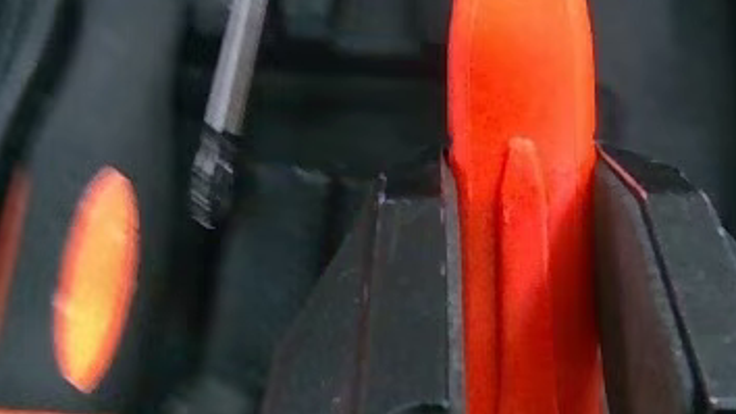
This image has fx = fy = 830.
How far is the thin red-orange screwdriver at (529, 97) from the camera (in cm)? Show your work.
Real span: about 1.6 cm
Endpoints: (448, 100), (596, 96)
Apparent span = sqrt((596 - 448)^2 + (100 - 96)^2) = 148 px
Depth = focal length * real span / apparent span = 830 * 1.6 / 148 = 9.0 cm
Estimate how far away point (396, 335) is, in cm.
6.4
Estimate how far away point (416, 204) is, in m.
0.081
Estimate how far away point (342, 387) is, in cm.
6.1
